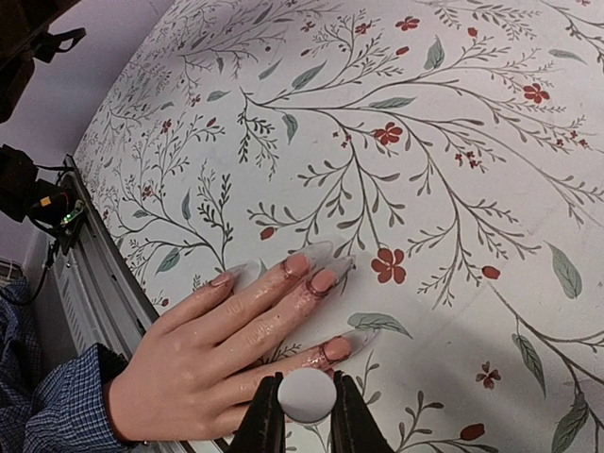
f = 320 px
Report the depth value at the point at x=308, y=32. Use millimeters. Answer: approximately 240 millimeters
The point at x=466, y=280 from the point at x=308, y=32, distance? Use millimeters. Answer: approximately 229 millimeters
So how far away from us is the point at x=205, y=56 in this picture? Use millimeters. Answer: approximately 324 millimeters
